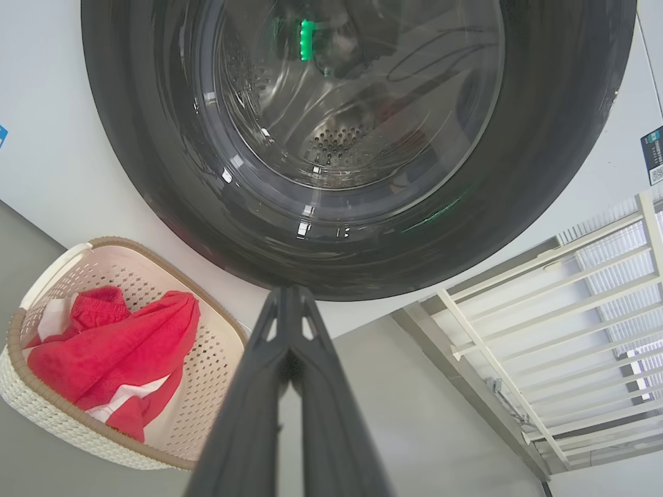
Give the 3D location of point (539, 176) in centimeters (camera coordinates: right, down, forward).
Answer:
(20.0, -7.0, 34.6)

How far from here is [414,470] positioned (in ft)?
3.435

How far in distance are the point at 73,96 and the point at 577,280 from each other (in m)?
1.895

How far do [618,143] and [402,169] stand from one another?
21.8 centimetres

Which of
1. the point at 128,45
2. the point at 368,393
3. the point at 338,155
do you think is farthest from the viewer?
the point at 368,393

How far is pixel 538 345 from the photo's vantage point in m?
1.757

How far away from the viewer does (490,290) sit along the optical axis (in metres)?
1.713

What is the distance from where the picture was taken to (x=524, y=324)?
173.8 cm

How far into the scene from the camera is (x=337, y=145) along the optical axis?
402mm

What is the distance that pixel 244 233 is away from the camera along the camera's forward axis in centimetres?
40.3

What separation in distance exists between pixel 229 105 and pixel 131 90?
10.3cm

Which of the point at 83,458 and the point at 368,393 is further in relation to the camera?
the point at 368,393

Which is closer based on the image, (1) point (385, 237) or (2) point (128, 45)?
(2) point (128, 45)

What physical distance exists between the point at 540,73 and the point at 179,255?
456mm

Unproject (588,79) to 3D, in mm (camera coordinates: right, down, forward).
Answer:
(214, -141, 295)

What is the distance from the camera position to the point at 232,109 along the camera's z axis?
369 millimetres

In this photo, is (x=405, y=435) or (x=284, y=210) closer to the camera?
(x=284, y=210)

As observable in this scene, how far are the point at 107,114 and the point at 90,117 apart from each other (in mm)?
54

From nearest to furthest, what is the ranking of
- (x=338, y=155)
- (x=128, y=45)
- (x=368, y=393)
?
(x=128, y=45) < (x=338, y=155) < (x=368, y=393)

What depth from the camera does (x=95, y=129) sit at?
35.3 cm

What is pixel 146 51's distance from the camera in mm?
288

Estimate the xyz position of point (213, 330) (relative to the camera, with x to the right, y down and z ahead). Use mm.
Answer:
(-184, 131, 512)

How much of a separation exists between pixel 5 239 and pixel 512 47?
2.115 ft
